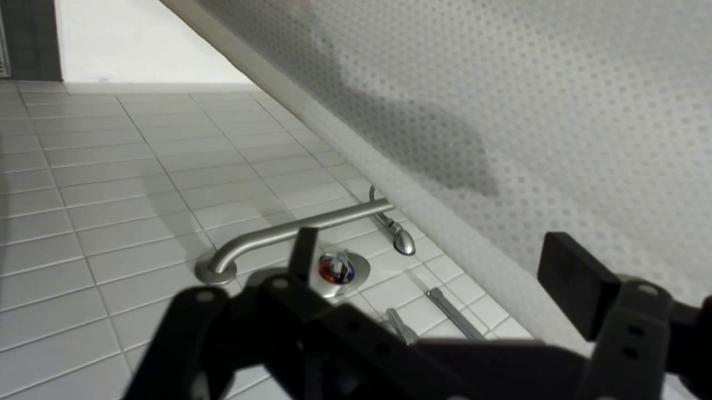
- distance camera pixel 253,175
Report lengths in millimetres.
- 1157 millimetres.
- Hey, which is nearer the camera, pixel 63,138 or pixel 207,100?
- Pixel 63,138.
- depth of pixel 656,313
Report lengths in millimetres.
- 104 millimetres.
